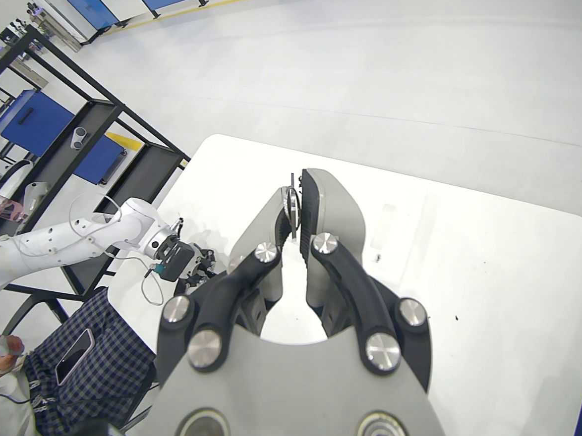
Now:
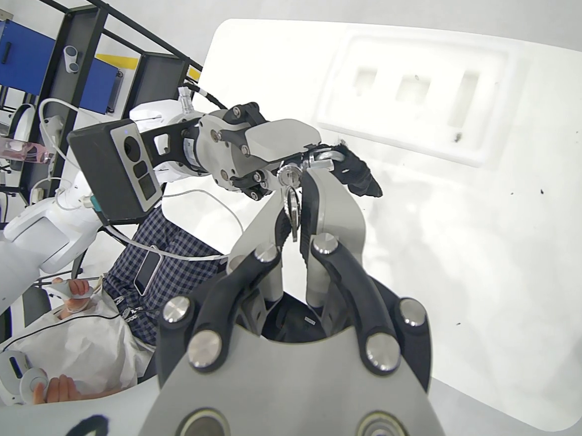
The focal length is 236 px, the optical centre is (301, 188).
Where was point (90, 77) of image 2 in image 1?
[91, 153]
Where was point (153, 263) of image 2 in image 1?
[83, 349]
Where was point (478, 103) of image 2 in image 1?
[396, 230]
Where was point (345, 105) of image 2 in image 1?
hidden
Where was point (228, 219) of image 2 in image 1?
hidden
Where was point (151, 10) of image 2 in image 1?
[169, 107]
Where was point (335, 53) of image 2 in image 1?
[291, 174]
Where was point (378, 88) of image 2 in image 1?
hidden
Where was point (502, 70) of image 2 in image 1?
[415, 205]
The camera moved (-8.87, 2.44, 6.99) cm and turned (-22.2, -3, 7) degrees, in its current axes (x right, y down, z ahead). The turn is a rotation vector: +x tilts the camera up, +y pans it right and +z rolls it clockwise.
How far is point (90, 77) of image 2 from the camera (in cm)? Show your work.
Match in image 1: (91, 153)
Lens distortion: too large to triangulate
Depth by eye: about 166.3 cm
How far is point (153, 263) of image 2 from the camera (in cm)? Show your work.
Match in image 1: (83, 349)
Lens distortion: too large to triangulate
Depth by eye: about 75.7 cm
